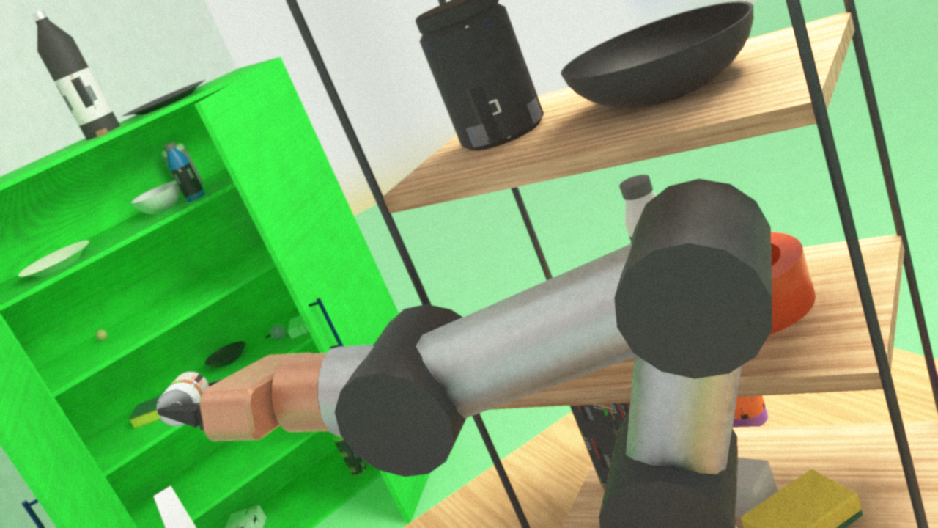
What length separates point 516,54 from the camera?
78.1 centimetres

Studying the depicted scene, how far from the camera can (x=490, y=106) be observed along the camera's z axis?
775mm

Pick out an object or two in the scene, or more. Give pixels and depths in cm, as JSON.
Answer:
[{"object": "jar", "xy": [480, 72], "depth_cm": 76.5}, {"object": "bowl", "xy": [667, 70], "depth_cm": 66.4}]

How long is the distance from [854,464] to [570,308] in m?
0.458

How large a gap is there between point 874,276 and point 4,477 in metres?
2.853

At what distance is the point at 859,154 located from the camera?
10.996ft

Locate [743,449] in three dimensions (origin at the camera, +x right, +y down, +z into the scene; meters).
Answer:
(0.303, 0.205, 0.977)

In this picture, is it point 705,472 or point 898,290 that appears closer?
point 705,472

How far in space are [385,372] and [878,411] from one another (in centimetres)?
60.8

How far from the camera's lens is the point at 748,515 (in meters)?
0.847

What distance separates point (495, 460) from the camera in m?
0.881

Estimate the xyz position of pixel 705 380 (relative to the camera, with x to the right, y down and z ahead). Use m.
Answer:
(0.159, 0.078, 0.596)

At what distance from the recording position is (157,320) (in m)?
2.269

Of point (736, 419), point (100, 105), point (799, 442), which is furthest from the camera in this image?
point (100, 105)

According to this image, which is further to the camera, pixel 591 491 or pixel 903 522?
pixel 591 491

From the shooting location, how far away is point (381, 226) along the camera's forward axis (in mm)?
4933

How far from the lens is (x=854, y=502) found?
0.820 m

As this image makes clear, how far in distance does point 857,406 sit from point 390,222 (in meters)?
0.581
